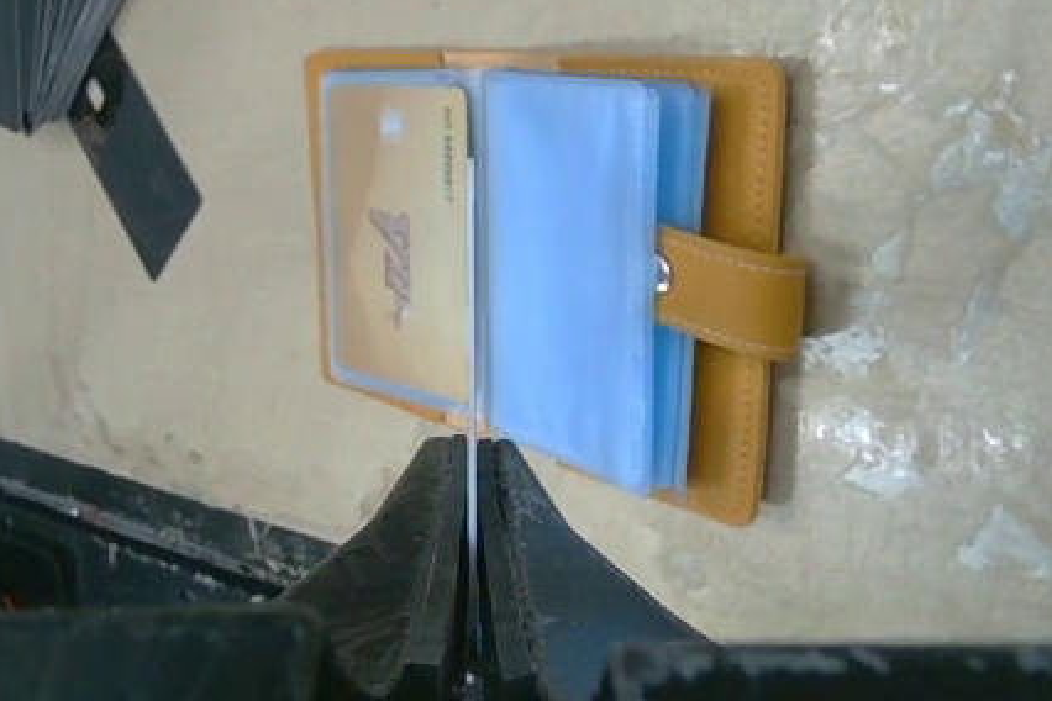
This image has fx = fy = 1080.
**Question:** What is the longest measurement of the orange-gold VIP card located at (401, 272) (centimetres)? Just the number.
**Answer:** 9

